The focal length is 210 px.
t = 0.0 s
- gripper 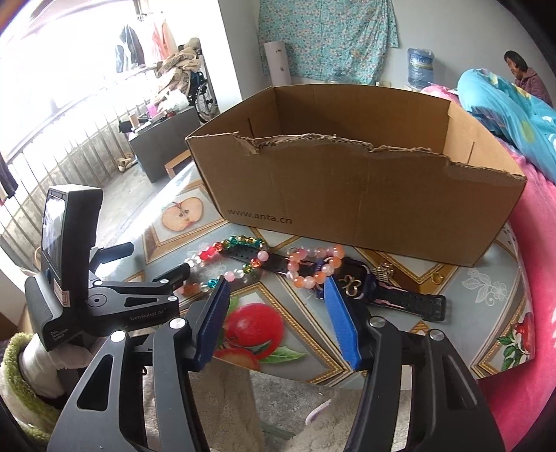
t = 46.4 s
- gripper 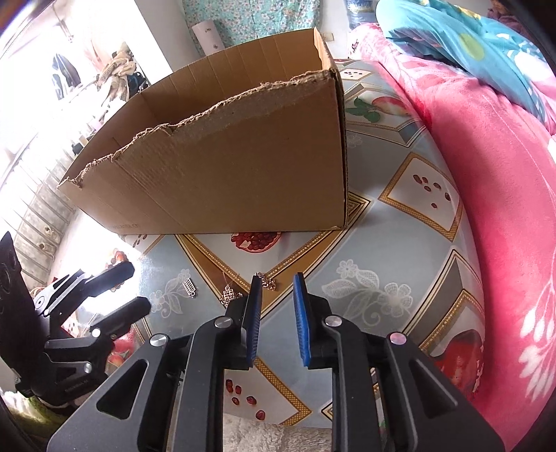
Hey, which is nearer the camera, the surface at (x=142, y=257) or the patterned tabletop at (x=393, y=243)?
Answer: the patterned tabletop at (x=393, y=243)
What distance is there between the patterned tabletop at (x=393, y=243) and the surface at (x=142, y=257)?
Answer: 23.9cm
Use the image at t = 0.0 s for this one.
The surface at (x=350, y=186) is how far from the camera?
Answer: 15.9cm
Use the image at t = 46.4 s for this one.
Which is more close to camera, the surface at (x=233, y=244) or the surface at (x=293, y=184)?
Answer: the surface at (x=293, y=184)
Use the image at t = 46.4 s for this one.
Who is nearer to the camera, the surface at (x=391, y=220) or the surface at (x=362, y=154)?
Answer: the surface at (x=391, y=220)
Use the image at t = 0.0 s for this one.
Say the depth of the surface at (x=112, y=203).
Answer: 144.5cm
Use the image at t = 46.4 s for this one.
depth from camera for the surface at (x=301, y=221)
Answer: 15.2cm
